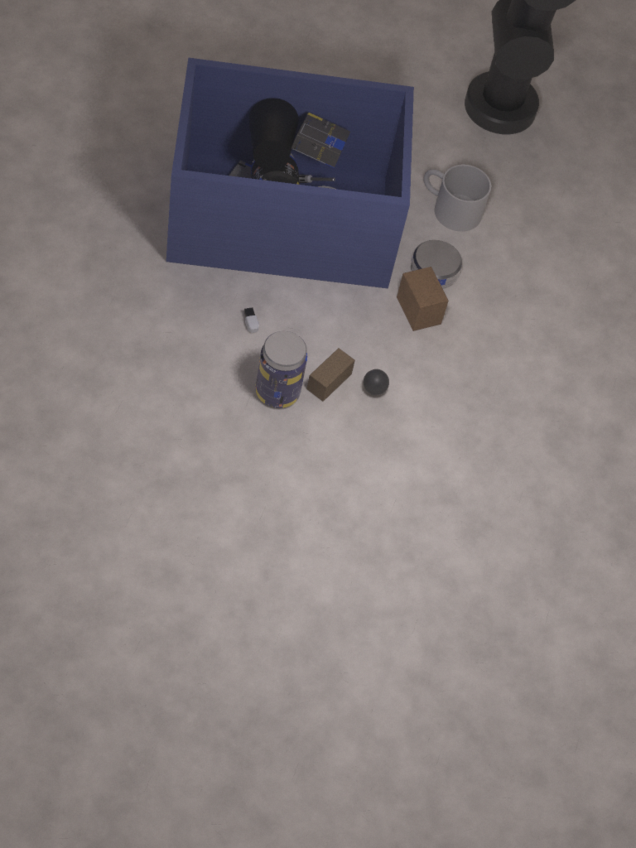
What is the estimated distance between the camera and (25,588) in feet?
7.494

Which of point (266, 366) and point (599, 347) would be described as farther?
point (599, 347)

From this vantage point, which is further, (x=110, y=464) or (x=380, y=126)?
(x=380, y=126)

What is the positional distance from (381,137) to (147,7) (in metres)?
0.576

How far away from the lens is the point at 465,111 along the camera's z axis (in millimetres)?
2907

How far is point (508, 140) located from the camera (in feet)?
9.451

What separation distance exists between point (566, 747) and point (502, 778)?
109 millimetres

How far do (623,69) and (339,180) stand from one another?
656 mm

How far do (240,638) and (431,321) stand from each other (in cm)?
66.2

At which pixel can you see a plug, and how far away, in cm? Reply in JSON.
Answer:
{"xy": [251, 320], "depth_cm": 257.0}

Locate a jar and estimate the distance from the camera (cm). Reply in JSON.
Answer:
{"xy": [281, 369], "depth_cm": 241.2}

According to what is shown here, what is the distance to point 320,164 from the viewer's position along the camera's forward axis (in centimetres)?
277.1

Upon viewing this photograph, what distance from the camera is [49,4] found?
2.925 metres

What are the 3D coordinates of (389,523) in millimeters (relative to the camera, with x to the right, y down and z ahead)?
(111, 155, 2416)

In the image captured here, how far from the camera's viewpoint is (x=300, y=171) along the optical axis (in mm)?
2776

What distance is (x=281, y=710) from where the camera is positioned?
2230mm

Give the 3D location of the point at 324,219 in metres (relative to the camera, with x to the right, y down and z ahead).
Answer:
(0.010, -0.331, 2.518)

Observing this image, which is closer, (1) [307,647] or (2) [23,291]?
(1) [307,647]

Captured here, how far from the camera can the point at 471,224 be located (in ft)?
8.991
